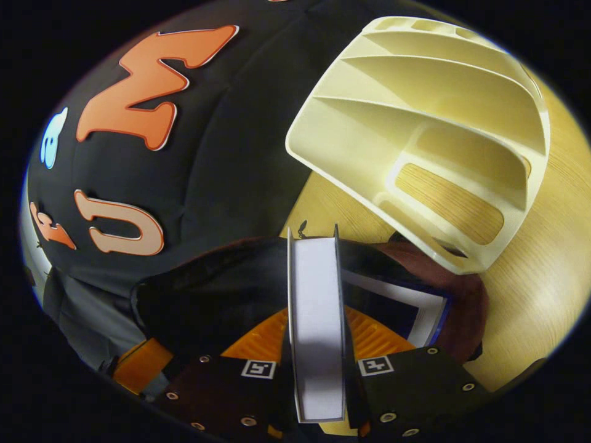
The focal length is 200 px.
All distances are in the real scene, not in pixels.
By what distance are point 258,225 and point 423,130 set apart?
19.32 inches

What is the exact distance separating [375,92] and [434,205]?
0.632 ft

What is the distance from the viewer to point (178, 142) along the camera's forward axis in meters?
0.326

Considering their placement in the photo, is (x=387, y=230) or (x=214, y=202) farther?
(x=214, y=202)

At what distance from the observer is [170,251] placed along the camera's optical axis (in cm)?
50.4

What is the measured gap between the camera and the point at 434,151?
0.684 ft

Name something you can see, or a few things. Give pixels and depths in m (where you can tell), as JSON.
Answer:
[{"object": "table", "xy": [554, 246]}, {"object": "book", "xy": [315, 277], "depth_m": 0.131}, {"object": "schoolbag", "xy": [209, 295]}]

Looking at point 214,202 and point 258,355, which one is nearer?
point 258,355

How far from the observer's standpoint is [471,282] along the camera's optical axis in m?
0.115

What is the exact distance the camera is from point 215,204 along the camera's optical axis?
0.460m

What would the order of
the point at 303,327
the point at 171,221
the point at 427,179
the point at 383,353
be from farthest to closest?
the point at 171,221 → the point at 427,179 → the point at 303,327 → the point at 383,353

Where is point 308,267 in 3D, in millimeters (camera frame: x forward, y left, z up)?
(136, -9, -37)

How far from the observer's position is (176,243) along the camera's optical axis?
19.49 inches

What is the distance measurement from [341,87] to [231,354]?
1.005ft

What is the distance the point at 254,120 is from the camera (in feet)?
1.200

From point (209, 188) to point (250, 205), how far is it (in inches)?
4.99

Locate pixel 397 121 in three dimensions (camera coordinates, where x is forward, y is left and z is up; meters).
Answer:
(0.217, -0.140, 0.163)

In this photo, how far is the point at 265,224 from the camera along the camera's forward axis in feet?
1.908
